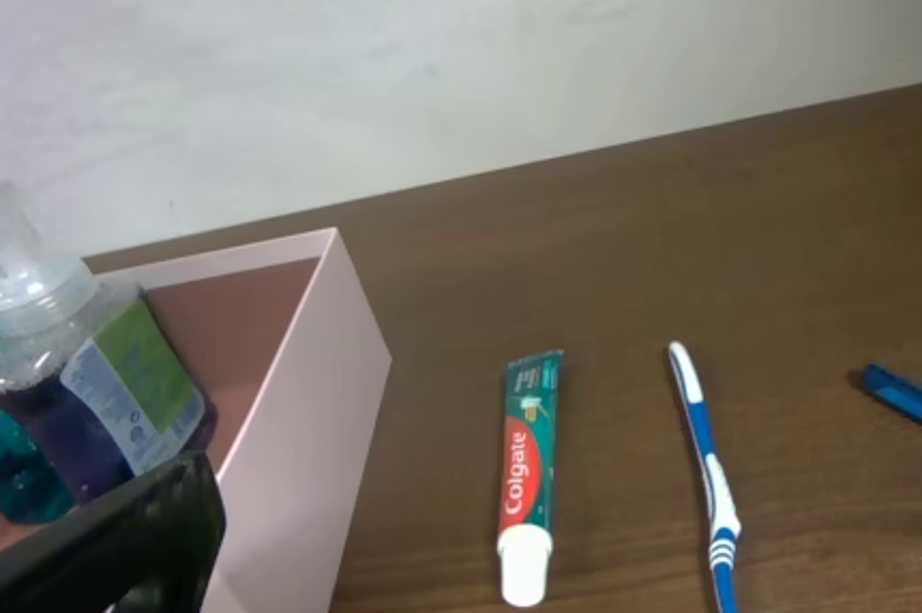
Lateral shift needed to align the end effector with the teal-and-red toothpaste tube near column 532, row 374? -> left: 1.2 centimeters
How much distance separates the camera from the bottle near column 84, row 376? -> about 30.6 centimeters
I want to know the distance between the gripper fingertips and the slim blue-and-white toothbrush near column 723, row 521. -> about 19.2 centimeters
am i left of the bottle near column 84, row 376
Yes or no? -> no
Compute the distance along the gripper's forward axis from the finger tips to the teal-and-red toothpaste tube near column 532, row 374. -> about 22.3 centimeters
